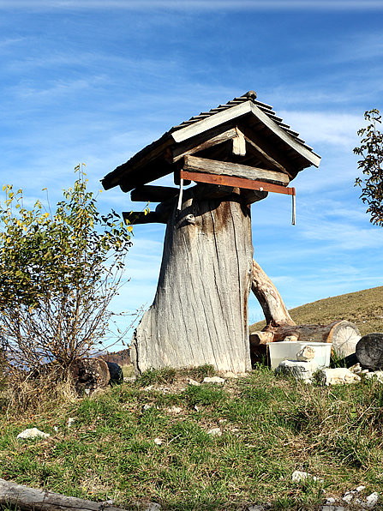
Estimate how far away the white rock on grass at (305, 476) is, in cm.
539.8
